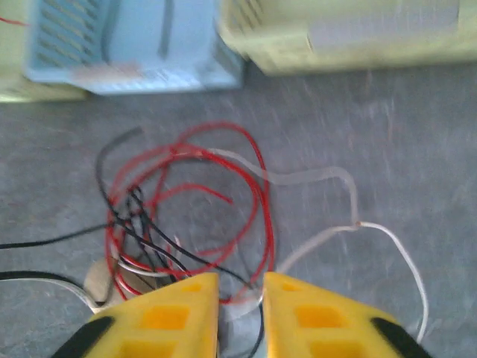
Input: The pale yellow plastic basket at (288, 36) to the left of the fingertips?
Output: no
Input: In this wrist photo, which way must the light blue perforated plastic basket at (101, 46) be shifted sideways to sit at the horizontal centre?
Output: right
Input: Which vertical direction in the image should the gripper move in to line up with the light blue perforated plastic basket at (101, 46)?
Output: up
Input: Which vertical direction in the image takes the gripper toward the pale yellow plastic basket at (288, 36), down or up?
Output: up
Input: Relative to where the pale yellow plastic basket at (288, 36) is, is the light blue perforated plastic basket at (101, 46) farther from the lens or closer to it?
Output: farther
